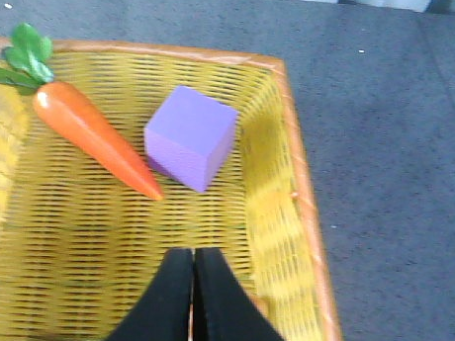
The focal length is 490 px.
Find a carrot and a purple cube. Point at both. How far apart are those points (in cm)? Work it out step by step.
Carrot: at (60, 105), depth ≈ 42.1 cm
Purple cube: at (190, 131), depth ≈ 40.8 cm
Offset across the image ≈ 11.4 cm
Depth offset = 42.1 - 40.8 = 1.3 cm
Total distance = sqrt(offset across the image^2 + depth offset^2) = sqrt(11.4^2 + 1.3^2) = 11.5 cm
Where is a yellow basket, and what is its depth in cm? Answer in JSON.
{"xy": [34, 250], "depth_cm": 40.2}
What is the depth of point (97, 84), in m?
0.468
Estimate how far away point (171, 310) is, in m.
0.083
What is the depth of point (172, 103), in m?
0.424
